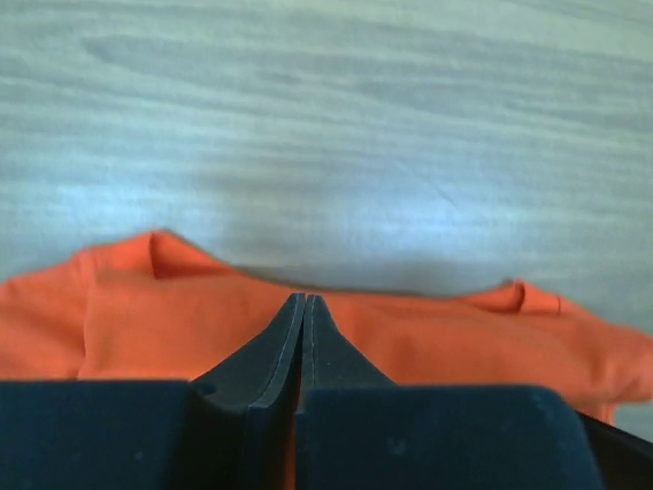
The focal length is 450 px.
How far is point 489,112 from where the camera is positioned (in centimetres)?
21.4

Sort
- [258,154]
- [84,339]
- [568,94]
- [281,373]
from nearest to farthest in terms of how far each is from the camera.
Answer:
[281,373] < [84,339] < [258,154] < [568,94]

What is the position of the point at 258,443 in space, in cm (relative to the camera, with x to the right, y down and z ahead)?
(-0.8, 2.2, 5.0)

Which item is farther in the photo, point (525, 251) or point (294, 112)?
point (525, 251)

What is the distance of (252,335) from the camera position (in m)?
0.180

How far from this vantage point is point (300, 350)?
9.7 cm

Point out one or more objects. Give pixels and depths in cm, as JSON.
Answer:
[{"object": "orange fabric", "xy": [438, 341], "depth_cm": 18.3}]

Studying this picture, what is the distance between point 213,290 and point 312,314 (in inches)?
2.84

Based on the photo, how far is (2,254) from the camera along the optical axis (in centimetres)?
18.4

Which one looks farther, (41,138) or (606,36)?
(606,36)

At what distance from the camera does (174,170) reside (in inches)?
7.58

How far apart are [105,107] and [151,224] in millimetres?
52

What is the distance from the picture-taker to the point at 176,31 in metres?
0.187

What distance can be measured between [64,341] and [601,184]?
0.258 m

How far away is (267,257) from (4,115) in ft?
0.396

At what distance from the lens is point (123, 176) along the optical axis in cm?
18.9

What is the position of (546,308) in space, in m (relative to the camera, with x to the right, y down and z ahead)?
(0.106, 0.031, 0.215)

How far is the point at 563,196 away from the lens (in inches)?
8.84
